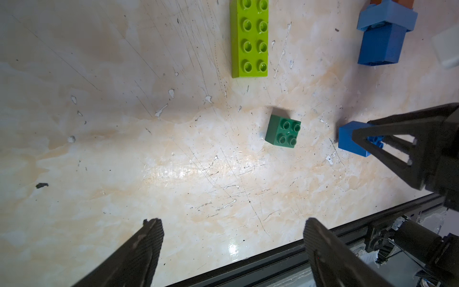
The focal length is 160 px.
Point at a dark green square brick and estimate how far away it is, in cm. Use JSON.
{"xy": [283, 131], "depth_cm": 18.6}
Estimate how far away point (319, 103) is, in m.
0.221
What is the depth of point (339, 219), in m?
0.305
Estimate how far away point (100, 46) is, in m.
0.126
